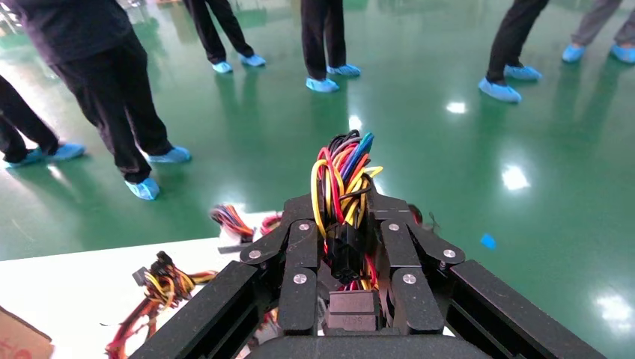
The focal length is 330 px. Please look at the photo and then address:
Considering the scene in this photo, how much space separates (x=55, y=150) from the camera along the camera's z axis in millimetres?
2179

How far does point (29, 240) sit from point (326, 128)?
1747 mm

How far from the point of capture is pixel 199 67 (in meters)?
3.16

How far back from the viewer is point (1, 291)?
0.62 meters

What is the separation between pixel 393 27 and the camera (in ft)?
11.95

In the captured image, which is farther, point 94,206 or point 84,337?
point 94,206

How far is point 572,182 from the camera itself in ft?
5.46

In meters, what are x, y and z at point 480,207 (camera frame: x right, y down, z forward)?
(0.780, 0.120, 1.583)

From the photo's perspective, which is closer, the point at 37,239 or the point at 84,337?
the point at 84,337

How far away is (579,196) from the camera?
1591 mm

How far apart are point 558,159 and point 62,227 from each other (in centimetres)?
270.3

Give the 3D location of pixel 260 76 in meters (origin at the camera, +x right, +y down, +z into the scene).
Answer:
(-0.532, -0.946, 2.900)

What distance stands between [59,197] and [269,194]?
123.8 cm

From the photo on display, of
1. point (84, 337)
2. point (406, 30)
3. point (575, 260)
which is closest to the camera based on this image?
point (84, 337)

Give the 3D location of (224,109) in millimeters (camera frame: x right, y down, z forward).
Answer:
(-733, -562, 2496)

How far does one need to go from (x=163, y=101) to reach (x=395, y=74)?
193.9 cm

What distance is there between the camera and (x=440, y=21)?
3.67 meters

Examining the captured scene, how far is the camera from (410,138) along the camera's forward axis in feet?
6.71

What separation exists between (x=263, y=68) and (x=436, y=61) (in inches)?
61.78

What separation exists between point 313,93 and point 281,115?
0.39 meters

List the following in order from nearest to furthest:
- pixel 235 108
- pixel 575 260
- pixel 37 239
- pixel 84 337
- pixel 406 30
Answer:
pixel 84 337 → pixel 575 260 → pixel 37 239 → pixel 235 108 → pixel 406 30

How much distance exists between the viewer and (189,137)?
2243mm
